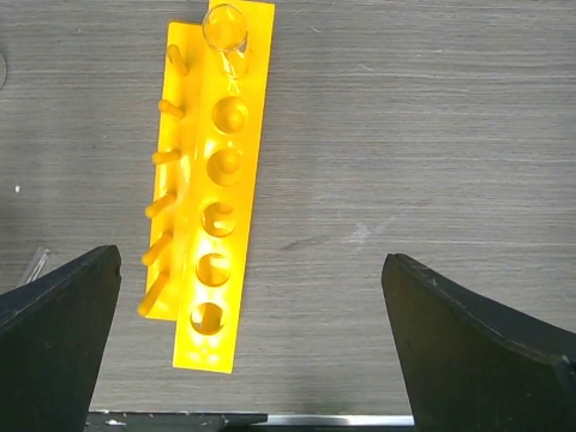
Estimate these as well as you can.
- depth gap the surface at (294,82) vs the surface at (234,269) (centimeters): 7
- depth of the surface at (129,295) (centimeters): 38
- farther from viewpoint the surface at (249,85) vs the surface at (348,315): surface at (348,315)
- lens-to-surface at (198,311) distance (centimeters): 30
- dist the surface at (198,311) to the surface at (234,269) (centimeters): 4
